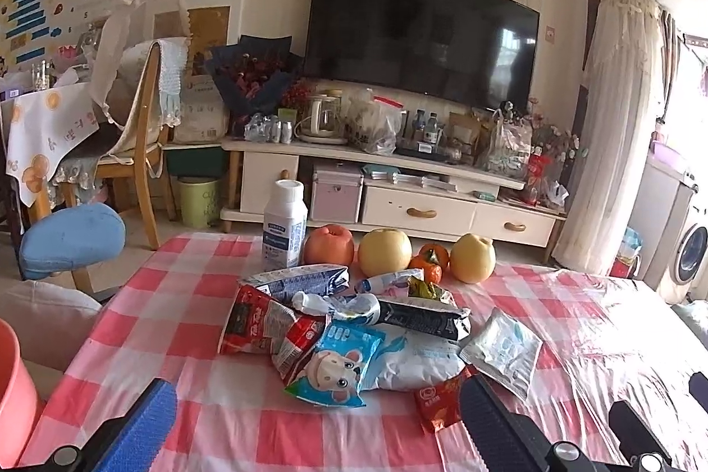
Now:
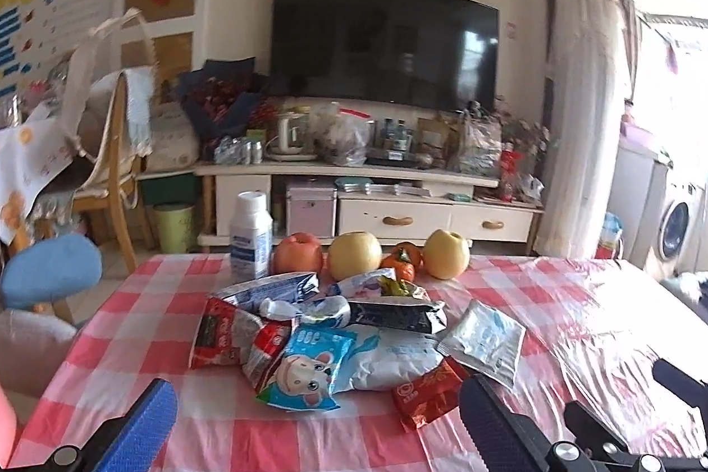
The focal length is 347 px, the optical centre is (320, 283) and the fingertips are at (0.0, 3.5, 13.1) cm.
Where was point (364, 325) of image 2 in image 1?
[392, 325]
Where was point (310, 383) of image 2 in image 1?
[340, 381]
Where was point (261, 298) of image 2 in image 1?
[294, 289]
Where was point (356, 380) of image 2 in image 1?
[382, 380]
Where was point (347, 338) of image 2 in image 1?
[376, 338]
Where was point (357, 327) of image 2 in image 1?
[385, 326]
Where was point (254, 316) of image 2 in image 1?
[287, 309]
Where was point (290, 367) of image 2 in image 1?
[321, 362]
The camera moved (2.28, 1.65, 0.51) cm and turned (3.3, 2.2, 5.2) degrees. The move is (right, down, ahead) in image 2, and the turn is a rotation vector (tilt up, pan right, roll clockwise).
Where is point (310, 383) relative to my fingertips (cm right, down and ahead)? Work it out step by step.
In image 1: (340, 381)
Lens distortion: small
Corrected for the turn = (340, 381) rotated by (-3.3, -2.2, -5.2) degrees = (337, 401)
Disparity in x = 337 − 310 = 27 px
Pixels from centre = 337 − 320 = 17 px
Depth = (focal length × move right − pixels from centre × move ahead) ÷ disparity = (347 × 2.28 − 17 × 0.51) ÷ 27 = (791.16 − 8.67) ÷ 27 = 782.49 ÷ 27 = 29.0 cm
Right of the camera ≈ -0.9 cm
Down from the camera ≈ 8.7 cm
From the fingertips = (right, down, depth) − fingertips = (-0.9, 8.7, 29.0) − (0.0, 3.5, 13.1) = (-0.9, 5.2, 15.9) cm
If I closed now, would that point be between the fingertips? no
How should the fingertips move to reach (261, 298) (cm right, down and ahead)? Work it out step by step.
In image 1: (294, 289)
Lens distortion: small
Corrected for the turn = (294, 289) rotated by (-3.3, -2.2, -5.2) degrees = (282, 312)
Disparity in x = 282 − 261 = 21 px
Pixels from centre = 282 − 320 = -38 px
Depth = (focal length × move right − pixels from centre × move ahead) ÷ disparity = (347 × 2.28 − (-38) × 0.51) ÷ 21 = (791.16 − (-19.38)) ÷ 21 = 810.54 ÷ 21 = 38.6 cm
Right of the camera = (x − centre x) × depth ÷ focal length = (261 − 320) × 38.6 ÷ 347 = -6.6 cm
Down from the camera = (y − centre y) × depth ÷ focal length = (298 − 283) × 38.6 ÷ 347 = 1.7 cm
From the fingertips = (right, down, depth) − fingertips = (-6.6, 1.7, 38.6) − (0.0, 3.5, 13.1) = (-6.6, -1.8, 25.5) cm
If I closed now, would that point be between the fingertips? no
